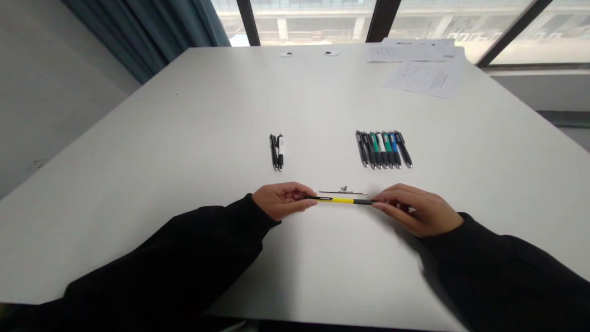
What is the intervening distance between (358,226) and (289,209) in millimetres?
127

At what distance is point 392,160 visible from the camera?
1.214 ft

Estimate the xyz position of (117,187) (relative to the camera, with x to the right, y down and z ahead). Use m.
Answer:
(-0.345, 0.054, 0.352)

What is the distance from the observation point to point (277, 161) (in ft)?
1.26

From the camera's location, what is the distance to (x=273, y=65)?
70.9 cm

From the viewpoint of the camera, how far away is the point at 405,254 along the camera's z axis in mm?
264

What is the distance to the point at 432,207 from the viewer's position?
0.23m

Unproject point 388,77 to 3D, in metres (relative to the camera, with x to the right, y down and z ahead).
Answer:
(0.333, -0.421, 0.606)

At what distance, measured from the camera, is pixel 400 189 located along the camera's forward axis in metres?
0.26

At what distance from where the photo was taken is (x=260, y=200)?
0.855 feet

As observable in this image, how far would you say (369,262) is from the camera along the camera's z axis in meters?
0.26

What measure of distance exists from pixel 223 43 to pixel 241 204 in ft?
4.19

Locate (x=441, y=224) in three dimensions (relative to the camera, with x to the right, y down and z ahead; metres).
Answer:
(0.192, 0.102, 0.223)

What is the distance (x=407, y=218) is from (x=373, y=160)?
0.17 m

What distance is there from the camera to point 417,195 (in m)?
0.24
